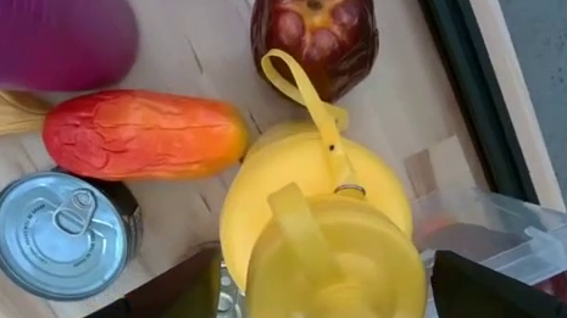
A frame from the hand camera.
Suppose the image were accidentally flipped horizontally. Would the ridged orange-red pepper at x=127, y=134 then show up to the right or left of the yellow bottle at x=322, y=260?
Right

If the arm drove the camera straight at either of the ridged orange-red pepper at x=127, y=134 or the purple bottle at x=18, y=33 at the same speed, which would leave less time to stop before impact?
The purple bottle

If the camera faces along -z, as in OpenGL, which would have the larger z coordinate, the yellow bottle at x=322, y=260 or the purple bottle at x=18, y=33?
The yellow bottle

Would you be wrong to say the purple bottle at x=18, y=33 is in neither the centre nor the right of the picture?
No

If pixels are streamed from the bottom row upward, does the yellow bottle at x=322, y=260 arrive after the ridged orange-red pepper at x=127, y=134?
No

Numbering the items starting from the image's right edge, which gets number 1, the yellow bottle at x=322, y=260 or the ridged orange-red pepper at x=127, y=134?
The yellow bottle

